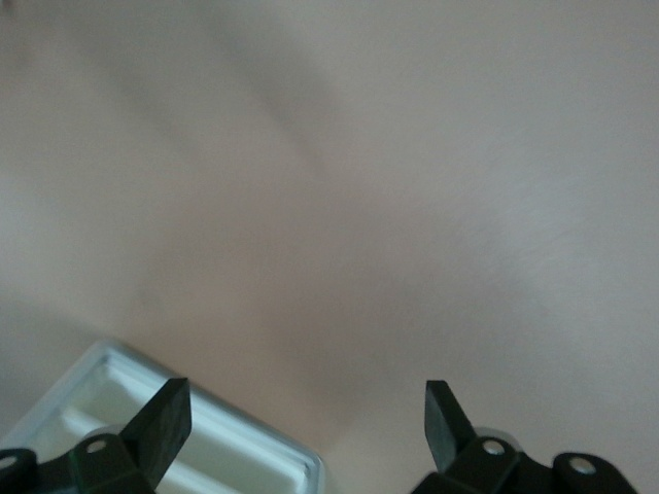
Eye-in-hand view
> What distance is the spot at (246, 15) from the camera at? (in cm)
Approximately 28.4cm.
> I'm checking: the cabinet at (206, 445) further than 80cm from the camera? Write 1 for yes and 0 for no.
0
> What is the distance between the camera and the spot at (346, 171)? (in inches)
It's roughly 12.8in from the lens.
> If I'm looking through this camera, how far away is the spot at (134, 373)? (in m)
The spot at (134, 373) sits about 0.421m away.
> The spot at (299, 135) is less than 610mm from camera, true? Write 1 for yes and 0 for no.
1
